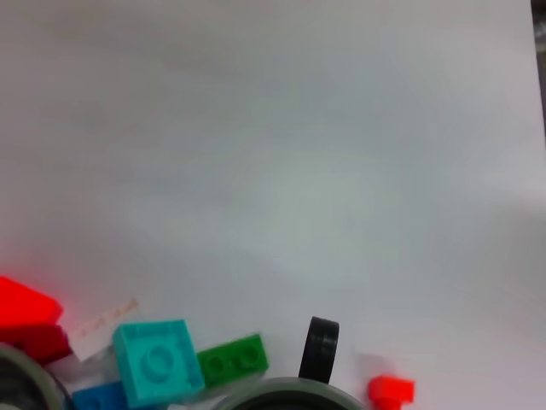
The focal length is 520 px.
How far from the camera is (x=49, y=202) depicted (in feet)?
0.835

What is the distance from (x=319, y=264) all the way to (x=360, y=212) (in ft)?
0.127

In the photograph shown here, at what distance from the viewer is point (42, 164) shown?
262 mm

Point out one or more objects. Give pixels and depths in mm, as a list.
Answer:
- green block (232, 360): 229 mm
- white table (281, 172): 282 mm
- teal block (156, 360): 219 mm

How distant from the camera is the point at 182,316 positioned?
0.242 m

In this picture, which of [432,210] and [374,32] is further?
[374,32]

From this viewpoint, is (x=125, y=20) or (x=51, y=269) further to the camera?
(x=125, y=20)

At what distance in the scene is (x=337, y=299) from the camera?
25.7 centimetres

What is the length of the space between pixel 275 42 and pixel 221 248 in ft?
0.451

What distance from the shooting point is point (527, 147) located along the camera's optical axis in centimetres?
31.5

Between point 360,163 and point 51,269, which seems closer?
point 51,269

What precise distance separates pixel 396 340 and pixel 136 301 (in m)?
0.125

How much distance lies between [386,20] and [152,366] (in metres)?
0.257

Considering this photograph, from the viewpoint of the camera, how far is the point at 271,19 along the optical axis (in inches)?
12.79

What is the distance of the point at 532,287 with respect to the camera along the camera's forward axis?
0.277 m

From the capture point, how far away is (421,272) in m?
0.270

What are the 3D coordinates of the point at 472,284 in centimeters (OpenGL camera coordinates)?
(10.6, -3.9, -27.2)

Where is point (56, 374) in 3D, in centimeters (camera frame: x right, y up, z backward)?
(-9.0, -7.1, -22.4)
